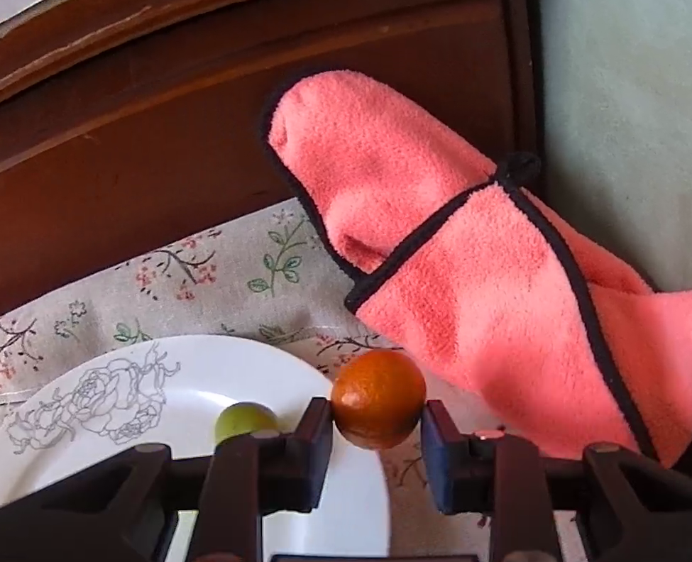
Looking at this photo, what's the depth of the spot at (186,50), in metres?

about 0.215 metres

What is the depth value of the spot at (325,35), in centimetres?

about 22.3 centimetres

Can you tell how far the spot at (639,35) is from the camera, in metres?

about 0.164 metres

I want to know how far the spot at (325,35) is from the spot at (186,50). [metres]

about 0.063 metres

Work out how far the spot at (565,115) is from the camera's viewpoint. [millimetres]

about 251 millimetres

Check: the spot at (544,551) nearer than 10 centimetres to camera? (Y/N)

Y

